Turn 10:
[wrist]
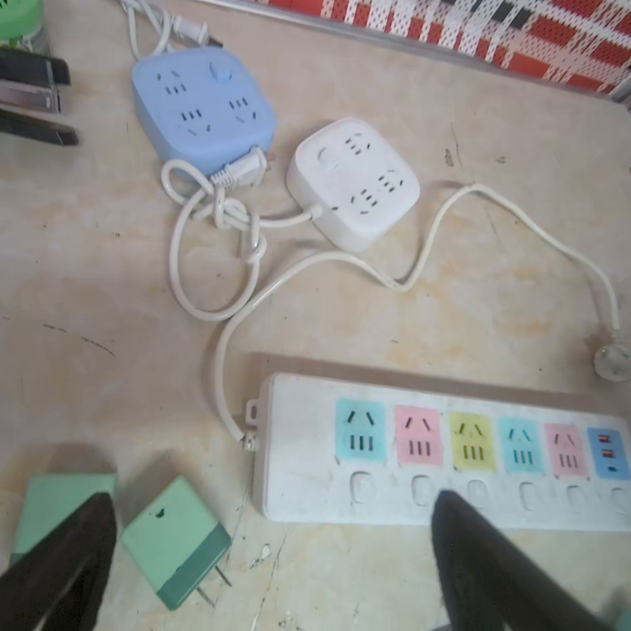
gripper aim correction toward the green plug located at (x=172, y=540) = Left: 5 cm, down: 9 cm.
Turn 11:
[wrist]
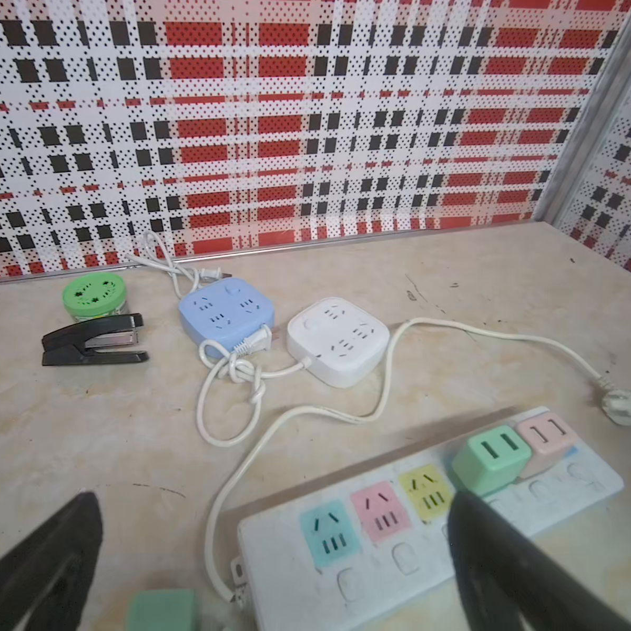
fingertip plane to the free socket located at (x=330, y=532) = 10 cm.
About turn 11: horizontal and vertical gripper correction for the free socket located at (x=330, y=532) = Right: 4 cm, down: 15 cm.
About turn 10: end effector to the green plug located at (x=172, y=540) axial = 5 cm.
